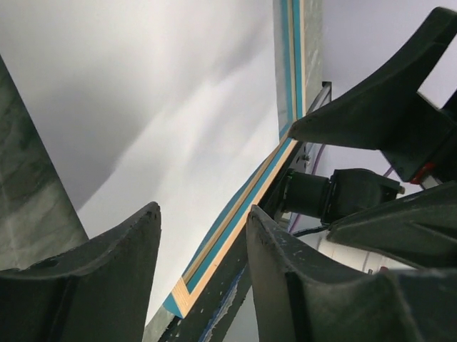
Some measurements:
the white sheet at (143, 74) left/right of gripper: left
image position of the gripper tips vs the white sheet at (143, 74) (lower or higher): lower
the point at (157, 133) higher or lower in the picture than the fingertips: higher
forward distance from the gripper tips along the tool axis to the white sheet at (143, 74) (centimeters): 9.9
